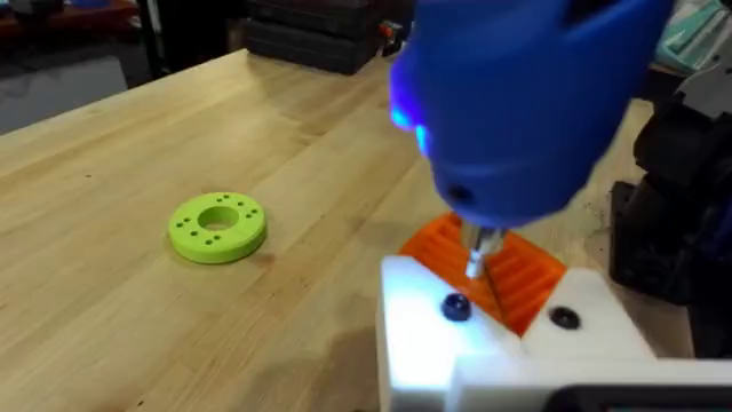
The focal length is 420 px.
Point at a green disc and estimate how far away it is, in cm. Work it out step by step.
Location: (217, 227)
Endpoints: (168, 227), (265, 227)
Apparent span = 265 - 168 = 97 px
Actual span ≈ 8.8 cm
Distance from the camera = focal length * actual span / apparent span = 420 * 8.8 / 97 = 38.1 cm
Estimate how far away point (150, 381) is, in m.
0.291
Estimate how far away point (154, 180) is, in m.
0.473
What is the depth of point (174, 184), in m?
0.471
